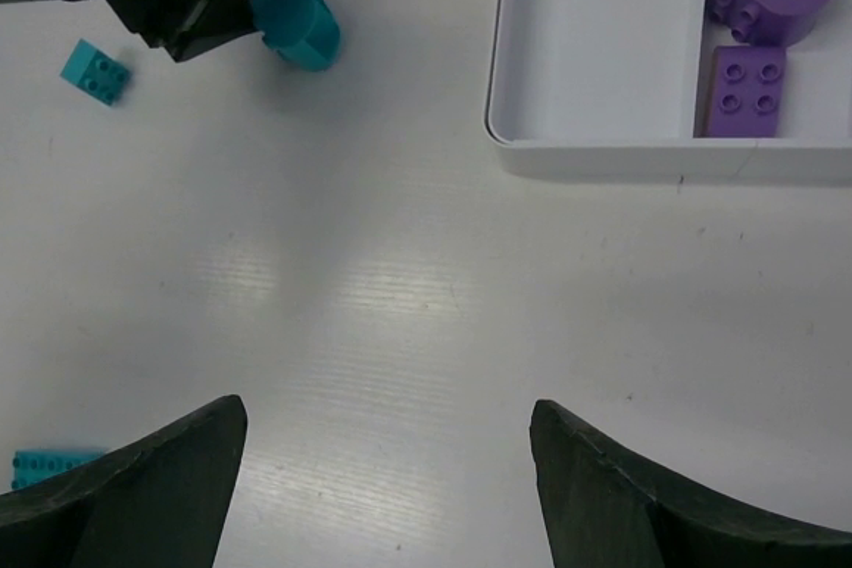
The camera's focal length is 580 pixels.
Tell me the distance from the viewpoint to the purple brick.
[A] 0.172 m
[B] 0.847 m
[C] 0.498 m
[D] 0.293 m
D
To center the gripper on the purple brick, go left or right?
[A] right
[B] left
A
